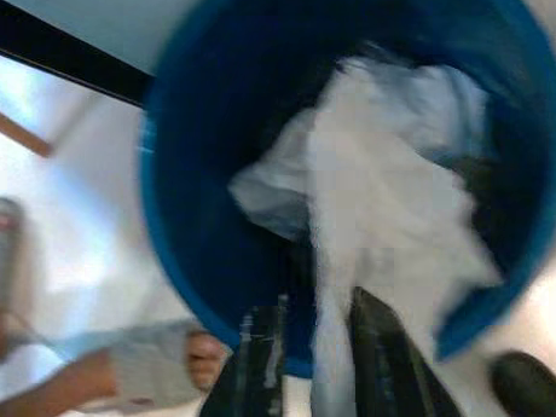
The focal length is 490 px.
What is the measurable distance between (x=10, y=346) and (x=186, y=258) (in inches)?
21.27

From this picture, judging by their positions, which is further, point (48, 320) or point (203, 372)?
point (48, 320)

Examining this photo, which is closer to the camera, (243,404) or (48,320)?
(243,404)

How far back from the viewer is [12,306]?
76.5 cm

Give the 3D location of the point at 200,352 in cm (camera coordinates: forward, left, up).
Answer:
(62.1, 10.0, -18.3)

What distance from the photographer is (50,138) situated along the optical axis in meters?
0.757

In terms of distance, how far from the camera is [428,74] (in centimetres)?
40.9

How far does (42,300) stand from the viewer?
0.760 meters

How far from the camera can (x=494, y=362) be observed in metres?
0.555

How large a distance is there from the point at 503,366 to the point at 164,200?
41.6 cm

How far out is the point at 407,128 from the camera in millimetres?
404

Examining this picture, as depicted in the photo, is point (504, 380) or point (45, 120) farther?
point (45, 120)

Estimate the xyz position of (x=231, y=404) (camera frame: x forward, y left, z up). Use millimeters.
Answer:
(74, 7, -30)

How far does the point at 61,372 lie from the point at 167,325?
14.1 cm

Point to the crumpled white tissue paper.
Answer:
[375,203]

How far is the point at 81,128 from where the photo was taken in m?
0.739

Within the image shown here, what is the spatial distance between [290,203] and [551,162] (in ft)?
0.749

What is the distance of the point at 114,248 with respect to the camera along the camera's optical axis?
0.715 m
